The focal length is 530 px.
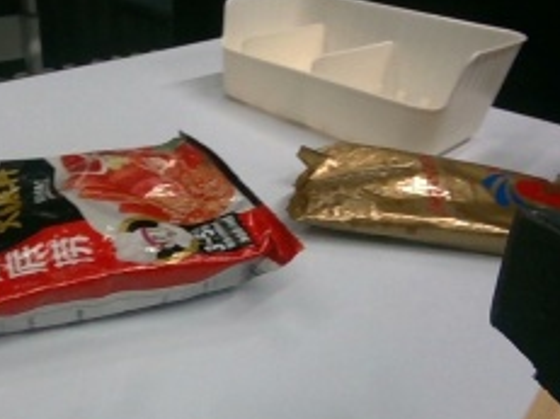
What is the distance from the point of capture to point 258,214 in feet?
0.911

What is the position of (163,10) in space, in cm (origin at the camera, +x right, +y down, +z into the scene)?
(-40.2, -68.7, 176.9)

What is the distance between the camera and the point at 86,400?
0.203m

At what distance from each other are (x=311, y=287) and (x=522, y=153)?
29.1cm

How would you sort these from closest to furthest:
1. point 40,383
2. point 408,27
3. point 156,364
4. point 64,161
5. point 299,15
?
1. point 40,383
2. point 156,364
3. point 64,161
4. point 408,27
5. point 299,15

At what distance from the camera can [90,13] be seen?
2399 mm

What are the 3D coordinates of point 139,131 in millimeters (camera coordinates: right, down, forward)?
(-119, -65, 431)

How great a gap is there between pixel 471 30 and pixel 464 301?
287mm

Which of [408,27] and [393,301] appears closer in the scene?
[393,301]

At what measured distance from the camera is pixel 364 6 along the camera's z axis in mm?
542

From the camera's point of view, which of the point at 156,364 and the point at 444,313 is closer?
the point at 156,364

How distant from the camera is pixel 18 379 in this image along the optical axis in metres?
0.204

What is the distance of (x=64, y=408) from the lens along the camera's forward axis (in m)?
0.198

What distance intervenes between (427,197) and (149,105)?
271 millimetres

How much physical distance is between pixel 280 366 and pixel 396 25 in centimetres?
39.5

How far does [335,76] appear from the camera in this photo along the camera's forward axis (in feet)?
1.576

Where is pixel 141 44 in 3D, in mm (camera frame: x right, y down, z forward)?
(-698, -834, 2577)

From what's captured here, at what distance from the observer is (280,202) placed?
0.364m

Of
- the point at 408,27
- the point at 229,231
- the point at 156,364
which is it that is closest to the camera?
the point at 156,364

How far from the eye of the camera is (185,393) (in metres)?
0.216

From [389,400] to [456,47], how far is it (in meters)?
0.366

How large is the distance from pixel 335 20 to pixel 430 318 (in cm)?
37.8

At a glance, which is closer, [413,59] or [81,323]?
[81,323]
